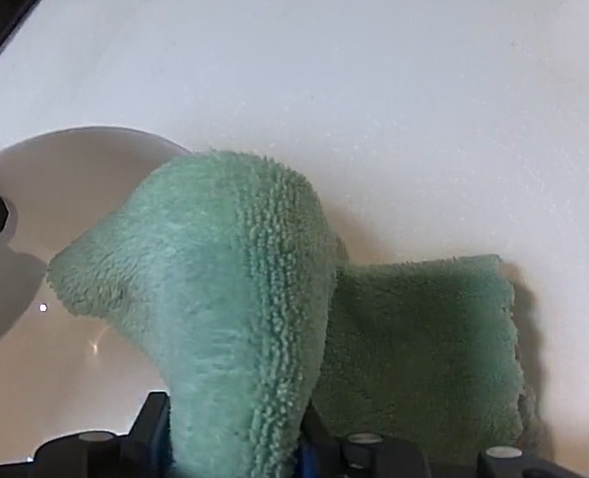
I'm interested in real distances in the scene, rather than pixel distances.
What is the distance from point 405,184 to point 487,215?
37 mm

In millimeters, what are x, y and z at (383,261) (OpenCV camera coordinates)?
(34, 9, 244)

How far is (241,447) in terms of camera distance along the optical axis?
9.7 cm

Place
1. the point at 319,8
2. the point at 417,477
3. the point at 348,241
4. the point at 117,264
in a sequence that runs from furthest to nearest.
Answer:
the point at 319,8 → the point at 348,241 → the point at 117,264 → the point at 417,477

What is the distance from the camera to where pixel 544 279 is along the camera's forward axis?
226 millimetres

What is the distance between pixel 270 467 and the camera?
0.318 ft

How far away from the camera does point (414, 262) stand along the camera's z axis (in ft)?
0.761

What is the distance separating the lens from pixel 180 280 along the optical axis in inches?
4.37

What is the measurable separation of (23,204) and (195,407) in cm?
12.9

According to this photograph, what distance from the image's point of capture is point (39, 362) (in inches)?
8.44

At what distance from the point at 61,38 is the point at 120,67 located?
6.8 centimetres

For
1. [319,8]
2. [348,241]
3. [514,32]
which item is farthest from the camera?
[319,8]

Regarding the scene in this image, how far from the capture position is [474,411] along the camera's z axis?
195 millimetres

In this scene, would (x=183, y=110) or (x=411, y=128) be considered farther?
(x=183, y=110)

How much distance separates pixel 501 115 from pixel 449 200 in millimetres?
53

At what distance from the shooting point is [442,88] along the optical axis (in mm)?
287

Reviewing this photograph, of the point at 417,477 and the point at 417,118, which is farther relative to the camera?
the point at 417,118

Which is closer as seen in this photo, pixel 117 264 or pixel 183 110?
pixel 117 264

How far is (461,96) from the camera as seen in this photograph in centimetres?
28.2

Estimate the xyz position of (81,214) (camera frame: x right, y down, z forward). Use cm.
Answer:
(-6.7, -0.8, 19.4)

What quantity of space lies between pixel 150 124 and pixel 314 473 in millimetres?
251

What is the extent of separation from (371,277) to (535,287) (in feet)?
0.204

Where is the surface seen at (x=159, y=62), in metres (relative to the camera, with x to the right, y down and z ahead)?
(-0.073, -0.099, 0.339)
